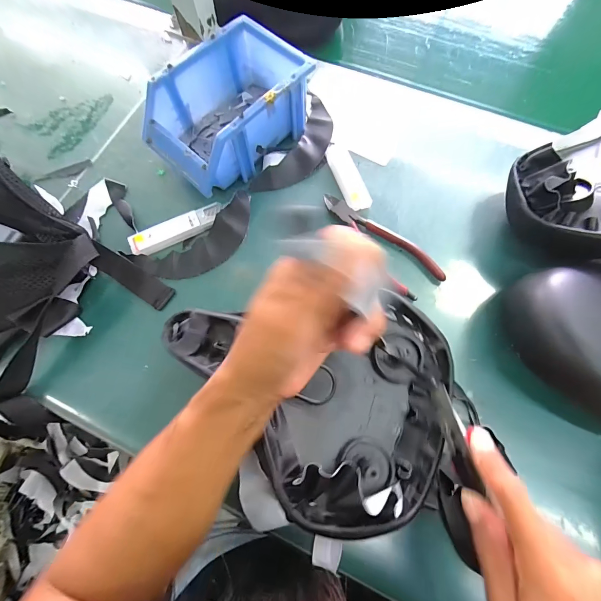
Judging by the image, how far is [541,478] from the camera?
315 millimetres

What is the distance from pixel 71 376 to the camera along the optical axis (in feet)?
1.047

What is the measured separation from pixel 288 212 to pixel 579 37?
915 mm

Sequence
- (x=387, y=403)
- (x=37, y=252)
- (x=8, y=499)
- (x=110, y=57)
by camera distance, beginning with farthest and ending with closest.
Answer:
(x=8, y=499) > (x=110, y=57) > (x=37, y=252) > (x=387, y=403)

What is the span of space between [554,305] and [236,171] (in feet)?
1.125

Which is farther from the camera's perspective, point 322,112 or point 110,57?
point 110,57

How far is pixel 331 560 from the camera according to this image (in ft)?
0.850

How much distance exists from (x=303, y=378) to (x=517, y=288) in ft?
0.780

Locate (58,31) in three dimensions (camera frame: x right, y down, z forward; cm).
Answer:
(-37.7, -42.1, 49.1)

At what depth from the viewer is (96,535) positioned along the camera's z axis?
0.207m

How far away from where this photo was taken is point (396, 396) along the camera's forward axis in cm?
26.5

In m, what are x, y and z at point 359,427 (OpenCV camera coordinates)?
(0.048, 0.103, 0.256)

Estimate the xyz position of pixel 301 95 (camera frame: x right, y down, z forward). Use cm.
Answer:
(0.1, -23.0, 35.2)

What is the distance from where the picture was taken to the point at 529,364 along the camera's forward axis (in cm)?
28.2

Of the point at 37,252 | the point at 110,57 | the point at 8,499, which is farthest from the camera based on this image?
the point at 8,499

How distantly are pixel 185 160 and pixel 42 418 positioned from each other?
0.312 m

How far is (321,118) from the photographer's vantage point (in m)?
0.404

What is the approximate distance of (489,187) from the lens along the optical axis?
1.201ft

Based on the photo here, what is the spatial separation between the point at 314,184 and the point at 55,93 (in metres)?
0.401

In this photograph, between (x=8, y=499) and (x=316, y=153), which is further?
(x=8, y=499)

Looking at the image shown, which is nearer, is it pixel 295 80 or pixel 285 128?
pixel 295 80

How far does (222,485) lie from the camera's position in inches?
9.07

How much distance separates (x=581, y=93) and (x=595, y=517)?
0.972m
